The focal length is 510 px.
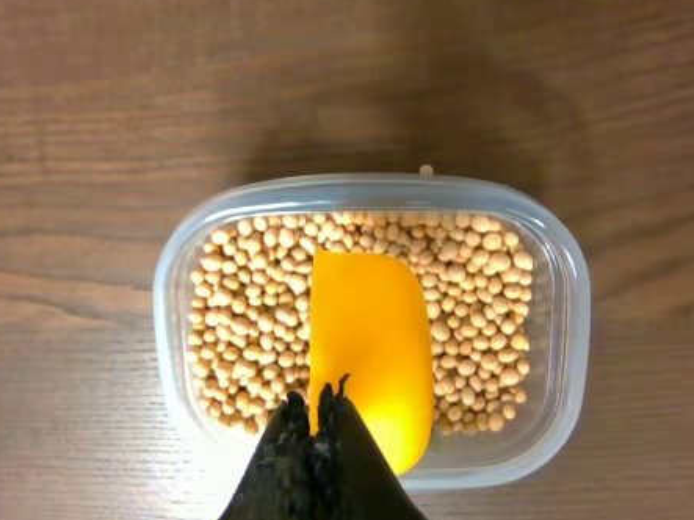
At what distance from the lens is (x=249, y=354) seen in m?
0.207

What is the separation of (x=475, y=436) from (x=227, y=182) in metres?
0.163

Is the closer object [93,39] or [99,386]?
[93,39]

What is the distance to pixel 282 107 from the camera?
245 mm

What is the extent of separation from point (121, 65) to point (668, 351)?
1.008 feet

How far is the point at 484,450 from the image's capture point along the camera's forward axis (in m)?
0.207

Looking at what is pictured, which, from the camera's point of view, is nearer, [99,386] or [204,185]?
[204,185]

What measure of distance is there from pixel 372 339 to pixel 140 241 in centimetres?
17.9

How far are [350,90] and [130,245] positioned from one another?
13.7 centimetres

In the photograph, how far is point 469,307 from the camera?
219mm

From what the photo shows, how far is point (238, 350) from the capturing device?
207 millimetres

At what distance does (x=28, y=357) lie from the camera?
0.273m

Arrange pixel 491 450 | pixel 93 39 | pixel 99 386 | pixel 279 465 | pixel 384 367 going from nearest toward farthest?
pixel 279 465 → pixel 384 367 → pixel 491 450 → pixel 93 39 → pixel 99 386

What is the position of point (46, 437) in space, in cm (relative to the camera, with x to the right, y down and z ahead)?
(-17.7, 10.5, 28.3)

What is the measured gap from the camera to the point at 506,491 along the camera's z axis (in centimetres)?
28.5

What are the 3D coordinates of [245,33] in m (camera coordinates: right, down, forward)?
(-0.049, -0.108, 0.238)

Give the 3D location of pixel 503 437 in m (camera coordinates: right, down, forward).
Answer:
(0.062, 0.071, 0.208)

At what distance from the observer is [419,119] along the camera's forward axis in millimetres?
246

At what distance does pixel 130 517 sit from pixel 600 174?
1.048ft

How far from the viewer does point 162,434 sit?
0.923 feet

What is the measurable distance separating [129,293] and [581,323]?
0.704ft

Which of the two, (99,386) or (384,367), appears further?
(99,386)

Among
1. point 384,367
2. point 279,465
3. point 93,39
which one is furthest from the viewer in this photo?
point 93,39
